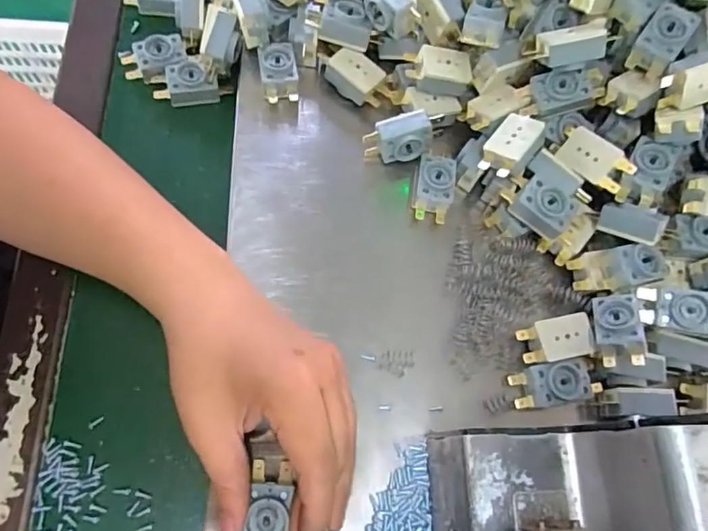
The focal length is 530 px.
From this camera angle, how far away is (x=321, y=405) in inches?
9.67

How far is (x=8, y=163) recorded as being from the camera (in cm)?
29.7

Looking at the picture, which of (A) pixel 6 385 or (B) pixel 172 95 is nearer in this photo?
(A) pixel 6 385

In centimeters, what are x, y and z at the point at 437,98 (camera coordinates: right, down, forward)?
(6.1, -12.3, 38.8)

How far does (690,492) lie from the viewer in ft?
0.622

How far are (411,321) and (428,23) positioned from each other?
21.5 centimetres

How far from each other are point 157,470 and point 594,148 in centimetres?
34.8

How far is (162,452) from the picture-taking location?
32.4 cm

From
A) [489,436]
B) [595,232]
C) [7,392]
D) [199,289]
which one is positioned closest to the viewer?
[489,436]

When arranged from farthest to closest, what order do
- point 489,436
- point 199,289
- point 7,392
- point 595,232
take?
1. point 595,232
2. point 7,392
3. point 199,289
4. point 489,436

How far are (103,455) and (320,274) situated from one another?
0.173 meters

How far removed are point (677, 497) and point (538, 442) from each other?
69mm

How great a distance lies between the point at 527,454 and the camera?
25.0cm

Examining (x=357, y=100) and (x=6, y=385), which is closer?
(x=6, y=385)

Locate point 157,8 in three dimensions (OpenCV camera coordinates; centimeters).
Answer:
(-16.2, -21.2, 43.3)

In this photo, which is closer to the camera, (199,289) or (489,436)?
(489,436)

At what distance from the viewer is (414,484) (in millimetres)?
312

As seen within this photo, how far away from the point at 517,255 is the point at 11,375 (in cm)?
33.7

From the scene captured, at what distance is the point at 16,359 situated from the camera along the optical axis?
331 millimetres

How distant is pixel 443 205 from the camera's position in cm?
36.8

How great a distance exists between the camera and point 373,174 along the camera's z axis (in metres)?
0.389

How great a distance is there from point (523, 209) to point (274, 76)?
0.200m

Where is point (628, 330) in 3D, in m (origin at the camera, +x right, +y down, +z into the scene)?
(0.166, 0.039, 0.318)
